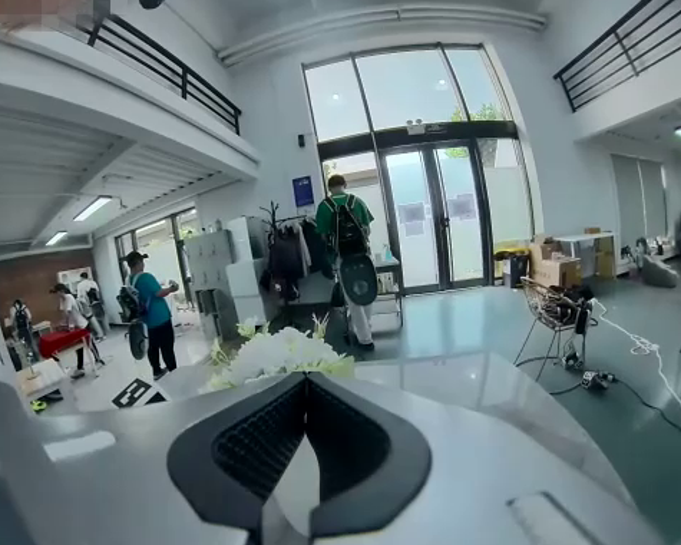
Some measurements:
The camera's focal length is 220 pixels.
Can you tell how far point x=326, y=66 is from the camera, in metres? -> 2.976 metres
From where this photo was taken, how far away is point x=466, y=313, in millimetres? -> 2530 millimetres
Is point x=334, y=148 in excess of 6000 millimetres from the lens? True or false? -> False
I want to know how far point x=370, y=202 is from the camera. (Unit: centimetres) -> 333.5 centimetres
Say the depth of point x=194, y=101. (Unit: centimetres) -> 198.2 centimetres
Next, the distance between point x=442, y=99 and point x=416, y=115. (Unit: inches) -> 22.5 inches
